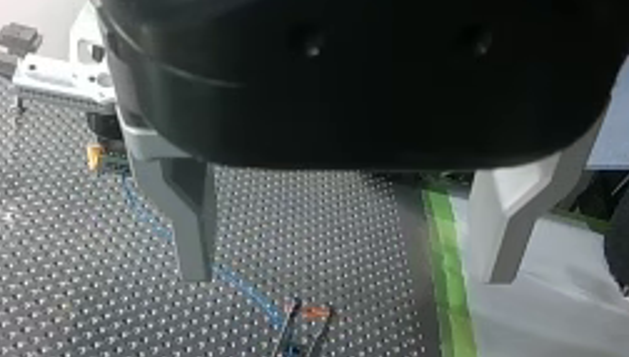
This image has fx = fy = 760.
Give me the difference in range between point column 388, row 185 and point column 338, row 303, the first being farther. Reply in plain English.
Taking point column 338, row 303 as the reference, point column 388, row 185 is farther away by 0.275 m.

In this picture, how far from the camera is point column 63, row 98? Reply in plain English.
Relative to the camera, point column 63, row 98 sits at a depth of 0.596 m.

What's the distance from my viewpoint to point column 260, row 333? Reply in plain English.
The camera is separated from point column 260, row 333 by 0.732 m.

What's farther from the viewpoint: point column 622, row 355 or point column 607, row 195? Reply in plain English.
Depth comparison of point column 622, row 355 and point column 607, row 195: the farther is point column 607, row 195.

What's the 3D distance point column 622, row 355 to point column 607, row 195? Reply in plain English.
Measured point to point, point column 622, row 355 and point column 607, row 195 are 0.442 m apart.

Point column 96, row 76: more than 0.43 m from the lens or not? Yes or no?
yes

